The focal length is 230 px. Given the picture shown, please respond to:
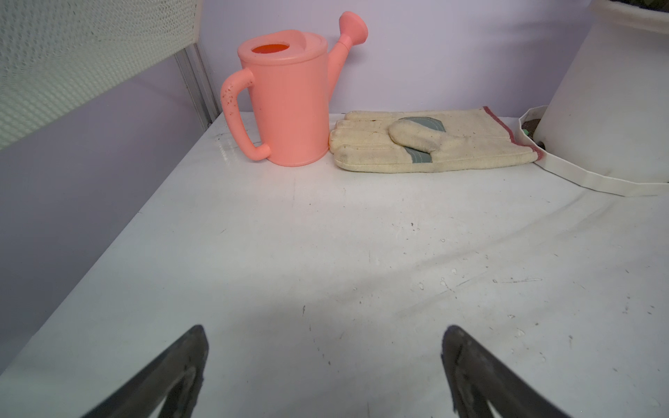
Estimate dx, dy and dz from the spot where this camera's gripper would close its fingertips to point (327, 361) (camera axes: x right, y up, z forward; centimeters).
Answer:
(-0.1, -5.0, 6.6)

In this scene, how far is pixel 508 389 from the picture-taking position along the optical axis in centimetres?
6.4

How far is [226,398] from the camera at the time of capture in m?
0.15

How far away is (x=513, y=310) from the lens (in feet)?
0.58

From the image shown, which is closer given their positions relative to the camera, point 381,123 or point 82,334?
point 82,334

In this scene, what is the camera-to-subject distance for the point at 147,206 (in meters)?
0.27

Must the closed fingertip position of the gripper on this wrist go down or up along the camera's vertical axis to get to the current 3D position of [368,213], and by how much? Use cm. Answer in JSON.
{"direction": "up", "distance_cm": 4.3}

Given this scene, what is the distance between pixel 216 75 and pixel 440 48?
36.2cm

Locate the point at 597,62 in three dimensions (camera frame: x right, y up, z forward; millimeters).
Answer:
(255, 127, 222)

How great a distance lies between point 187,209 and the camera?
0.863 feet

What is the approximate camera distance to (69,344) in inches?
6.90

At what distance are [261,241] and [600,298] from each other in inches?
11.15

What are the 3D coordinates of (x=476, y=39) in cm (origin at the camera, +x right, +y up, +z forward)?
(21.2, 22.3, 33.7)

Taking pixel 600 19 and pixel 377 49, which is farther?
pixel 377 49

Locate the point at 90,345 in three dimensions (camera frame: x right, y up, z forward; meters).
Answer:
(-0.177, -0.098, 0.174)

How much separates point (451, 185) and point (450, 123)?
0.394 feet

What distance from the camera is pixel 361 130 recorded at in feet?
1.06

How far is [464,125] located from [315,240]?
0.888ft

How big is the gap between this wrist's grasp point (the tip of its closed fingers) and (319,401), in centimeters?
8.3

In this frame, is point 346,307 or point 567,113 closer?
point 346,307

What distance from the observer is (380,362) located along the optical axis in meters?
0.16

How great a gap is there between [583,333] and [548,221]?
0.339 ft

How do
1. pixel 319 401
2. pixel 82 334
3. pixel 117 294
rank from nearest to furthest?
pixel 319 401 < pixel 82 334 < pixel 117 294

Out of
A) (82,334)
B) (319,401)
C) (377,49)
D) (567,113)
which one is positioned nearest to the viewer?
(319,401)

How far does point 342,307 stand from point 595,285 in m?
0.20

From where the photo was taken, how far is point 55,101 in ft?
0.39

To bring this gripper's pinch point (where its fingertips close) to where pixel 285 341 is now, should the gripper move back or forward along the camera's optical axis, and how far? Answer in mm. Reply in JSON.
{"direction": "forward", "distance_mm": 75}
